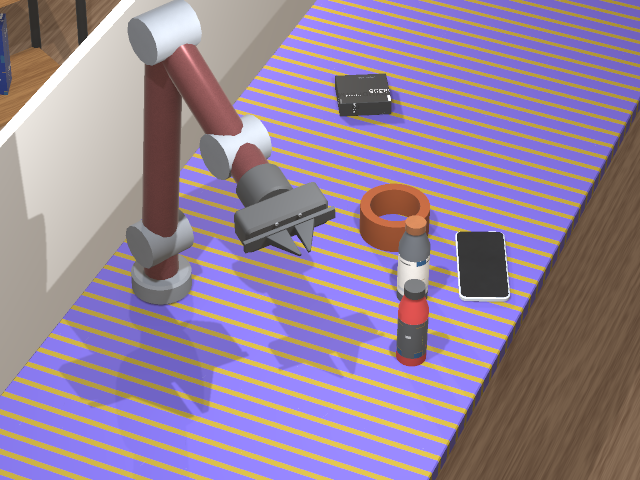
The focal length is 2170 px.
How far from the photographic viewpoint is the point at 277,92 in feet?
11.77

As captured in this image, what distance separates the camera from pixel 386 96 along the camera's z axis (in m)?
3.54

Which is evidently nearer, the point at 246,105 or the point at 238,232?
the point at 238,232

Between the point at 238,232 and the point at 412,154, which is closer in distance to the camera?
the point at 238,232

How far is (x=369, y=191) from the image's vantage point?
3.31 metres

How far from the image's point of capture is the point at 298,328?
10.309 ft

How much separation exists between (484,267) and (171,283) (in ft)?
1.54

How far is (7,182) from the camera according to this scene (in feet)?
10.71

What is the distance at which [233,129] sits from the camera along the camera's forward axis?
115.33 inches

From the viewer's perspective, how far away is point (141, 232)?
3.11 m

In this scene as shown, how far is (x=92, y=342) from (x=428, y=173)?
0.64 m

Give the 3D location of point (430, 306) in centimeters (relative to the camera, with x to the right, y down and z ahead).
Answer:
(16.2, 9.7, 318.3)

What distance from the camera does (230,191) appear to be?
3385 mm

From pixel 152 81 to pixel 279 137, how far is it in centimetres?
59.7

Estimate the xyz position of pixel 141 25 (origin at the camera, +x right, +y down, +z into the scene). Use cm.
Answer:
(-23.5, -28.2, 285.6)

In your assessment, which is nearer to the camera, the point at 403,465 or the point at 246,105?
the point at 403,465

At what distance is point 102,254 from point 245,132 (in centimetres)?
79.9
